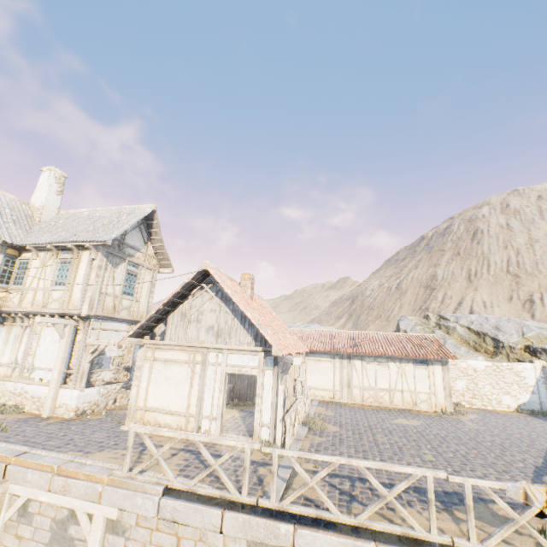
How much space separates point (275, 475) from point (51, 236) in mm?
14052

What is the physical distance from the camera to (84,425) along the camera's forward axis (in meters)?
9.98

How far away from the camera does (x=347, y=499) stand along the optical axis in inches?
242

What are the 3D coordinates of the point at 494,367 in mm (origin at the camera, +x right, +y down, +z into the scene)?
(14730, 6240, 18234)

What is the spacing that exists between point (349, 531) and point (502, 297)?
51818 millimetres

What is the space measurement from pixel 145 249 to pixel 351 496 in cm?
1399

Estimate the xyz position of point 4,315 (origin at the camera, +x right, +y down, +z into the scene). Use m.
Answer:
(-12.29, 1.93, 12.50)

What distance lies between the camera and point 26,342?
12305 millimetres

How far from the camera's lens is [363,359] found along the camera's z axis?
17266 millimetres

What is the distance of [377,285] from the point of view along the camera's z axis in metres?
73.8

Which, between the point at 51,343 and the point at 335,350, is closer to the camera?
the point at 51,343

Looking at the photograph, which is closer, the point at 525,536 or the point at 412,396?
the point at 525,536

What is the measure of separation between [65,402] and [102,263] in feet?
19.0

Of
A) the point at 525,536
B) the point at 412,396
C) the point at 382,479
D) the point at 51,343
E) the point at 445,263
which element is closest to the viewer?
the point at 525,536

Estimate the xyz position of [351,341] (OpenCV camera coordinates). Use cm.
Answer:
(529, 459, 1848)

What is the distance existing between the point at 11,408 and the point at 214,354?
848 centimetres

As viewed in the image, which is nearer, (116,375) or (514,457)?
(514,457)

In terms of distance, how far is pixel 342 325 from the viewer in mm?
65375

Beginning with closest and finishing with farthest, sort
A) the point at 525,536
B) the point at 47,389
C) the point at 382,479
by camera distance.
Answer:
the point at 525,536
the point at 382,479
the point at 47,389

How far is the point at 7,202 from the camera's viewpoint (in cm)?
1395

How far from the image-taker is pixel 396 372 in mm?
16672

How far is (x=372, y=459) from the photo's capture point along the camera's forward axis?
27.8 ft

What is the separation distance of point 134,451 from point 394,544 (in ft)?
22.8
